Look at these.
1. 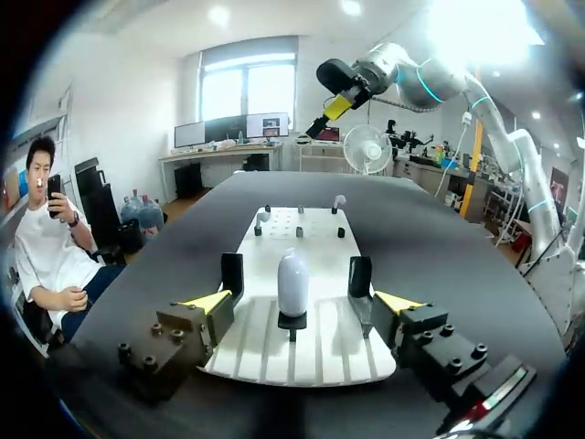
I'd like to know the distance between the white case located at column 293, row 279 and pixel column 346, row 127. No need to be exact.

About 2.83 metres

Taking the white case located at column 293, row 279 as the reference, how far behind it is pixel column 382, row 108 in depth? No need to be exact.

About 2.14 metres

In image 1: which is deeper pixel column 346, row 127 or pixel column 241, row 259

Pixel column 346, row 127

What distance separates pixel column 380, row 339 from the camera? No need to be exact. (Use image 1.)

About 0.13 metres

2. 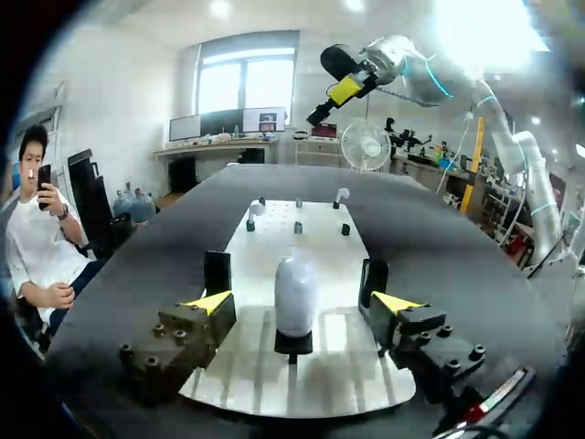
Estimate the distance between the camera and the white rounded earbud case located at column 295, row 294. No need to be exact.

About 0.09 metres

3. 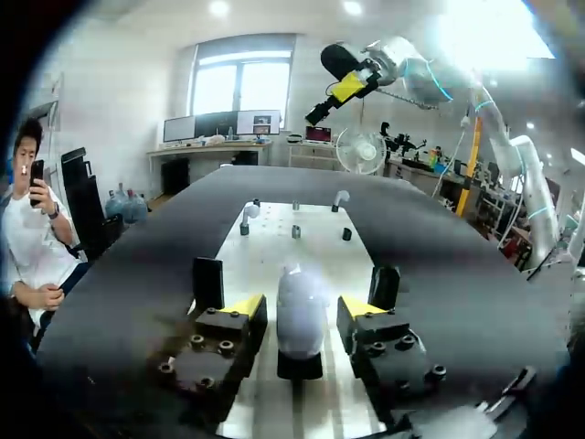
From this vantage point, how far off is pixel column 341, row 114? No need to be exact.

About 2.39 metres

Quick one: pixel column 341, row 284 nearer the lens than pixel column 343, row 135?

Yes

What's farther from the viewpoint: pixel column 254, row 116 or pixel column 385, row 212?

Pixel column 254, row 116

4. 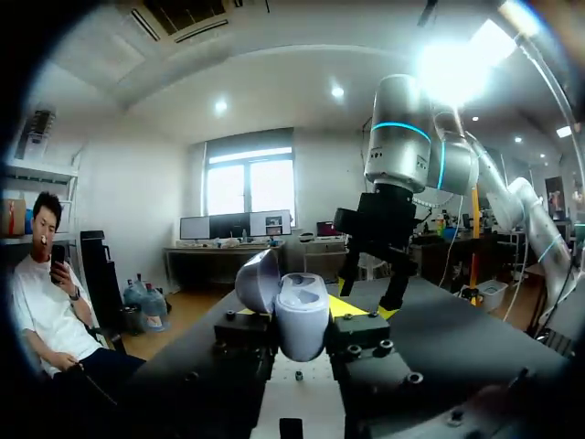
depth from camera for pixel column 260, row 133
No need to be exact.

About 2.90 metres

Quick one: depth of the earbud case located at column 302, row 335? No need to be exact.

About 0.08 metres

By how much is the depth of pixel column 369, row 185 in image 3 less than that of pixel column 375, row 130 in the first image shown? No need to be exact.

0.57 metres

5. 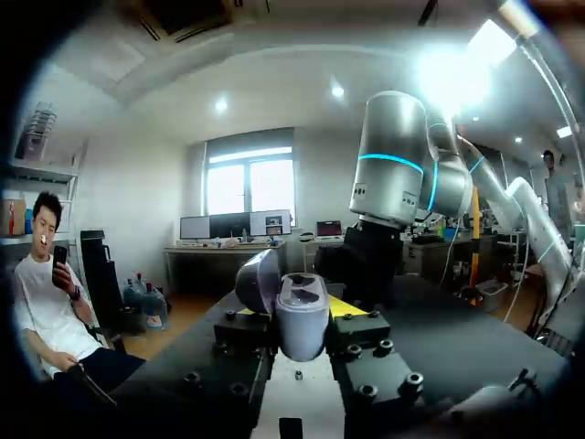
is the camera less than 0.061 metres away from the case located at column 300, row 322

No

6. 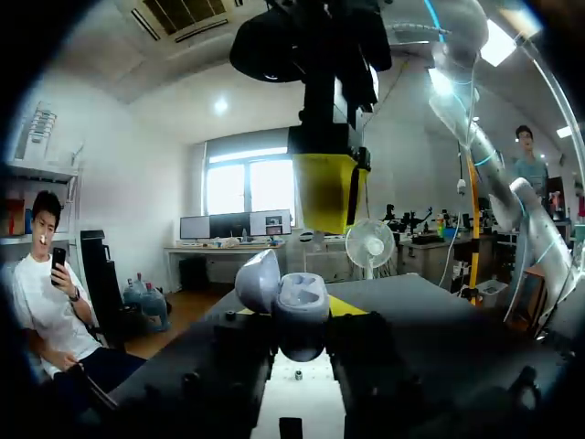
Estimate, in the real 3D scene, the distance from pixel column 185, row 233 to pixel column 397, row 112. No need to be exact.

About 3.77 metres

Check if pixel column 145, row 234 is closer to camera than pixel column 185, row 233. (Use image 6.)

Yes

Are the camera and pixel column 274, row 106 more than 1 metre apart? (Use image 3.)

Yes

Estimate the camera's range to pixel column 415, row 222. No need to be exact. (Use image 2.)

About 0.30 metres

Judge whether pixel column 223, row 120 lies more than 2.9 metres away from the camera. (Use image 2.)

No

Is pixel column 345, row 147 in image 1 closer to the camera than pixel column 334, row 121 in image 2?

Yes

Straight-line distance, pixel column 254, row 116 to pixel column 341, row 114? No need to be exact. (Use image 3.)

About 1.21 metres

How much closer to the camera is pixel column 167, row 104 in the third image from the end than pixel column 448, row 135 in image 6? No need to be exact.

0.84 metres

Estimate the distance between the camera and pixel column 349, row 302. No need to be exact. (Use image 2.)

About 0.14 metres

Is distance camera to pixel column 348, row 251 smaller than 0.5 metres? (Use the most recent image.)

No

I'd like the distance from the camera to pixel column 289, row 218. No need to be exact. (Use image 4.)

About 2.60 metres

